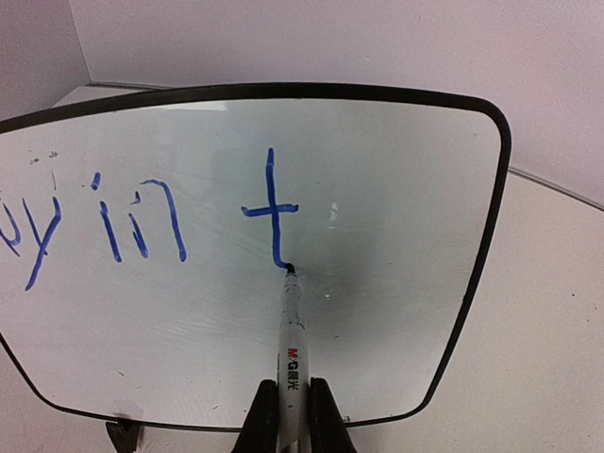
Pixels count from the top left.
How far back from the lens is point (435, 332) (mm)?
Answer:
Estimated at 162 mm.
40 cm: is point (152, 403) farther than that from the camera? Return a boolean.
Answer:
False
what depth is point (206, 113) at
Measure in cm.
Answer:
The depth is 10.8 cm.
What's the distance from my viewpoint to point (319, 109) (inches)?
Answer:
Estimated at 4.3 in.
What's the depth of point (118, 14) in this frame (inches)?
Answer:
Point (118, 14) sits about 18.6 in away.
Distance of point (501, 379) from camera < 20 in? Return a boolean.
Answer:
True
